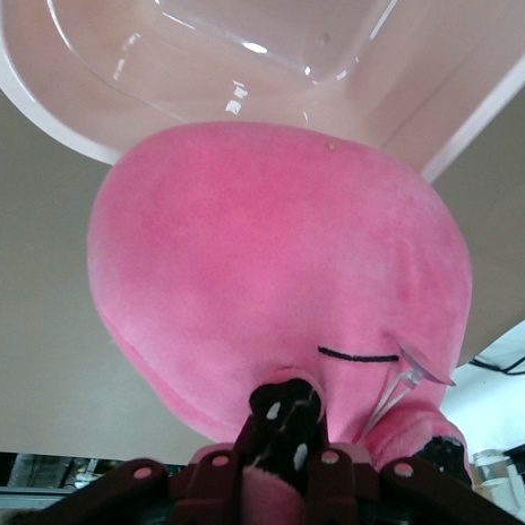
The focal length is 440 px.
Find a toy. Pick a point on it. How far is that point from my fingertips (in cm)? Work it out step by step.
Where the fingertips would meet: at (288, 423), depth ≈ 16.4 cm
Toy: at (281, 275), depth ≈ 17.6 cm
Forward = object depth − fingertip depth = 17.6 − 16.4 = 1.2 cm
Right of the fingertips ≈ -0.4 cm
Down from the fingertips ≈ -5.5 cm
Distance = √(forward² + right² + down²) = √(1.2² + (-0.4)² + (-5.5)²) = 5.6 cm
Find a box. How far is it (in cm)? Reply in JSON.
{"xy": [20, 93], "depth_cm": 19.2}
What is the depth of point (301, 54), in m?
0.328
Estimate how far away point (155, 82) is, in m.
0.271
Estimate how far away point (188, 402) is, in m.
0.177
